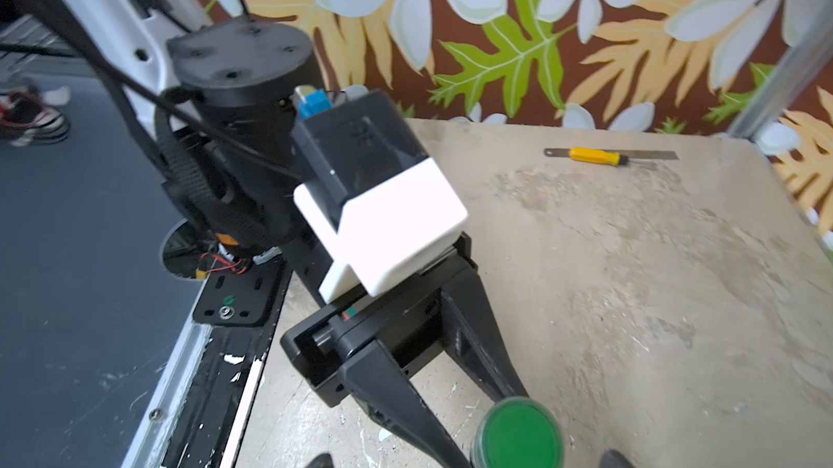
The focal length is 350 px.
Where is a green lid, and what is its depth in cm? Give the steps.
Position in the image: (521, 437)
Opposite edges: (481, 443), (563, 449)
Size in the image = sqrt((563 - 481)^2 + (449 - 443)^2) = 82 px
Physical size: about 3.1 cm
Distance from the camera = focal length * physical size / size in the image = 350 * 3.1 / 82 = 13.2 cm
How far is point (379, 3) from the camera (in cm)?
48.7
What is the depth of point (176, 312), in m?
0.369
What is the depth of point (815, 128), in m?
0.544
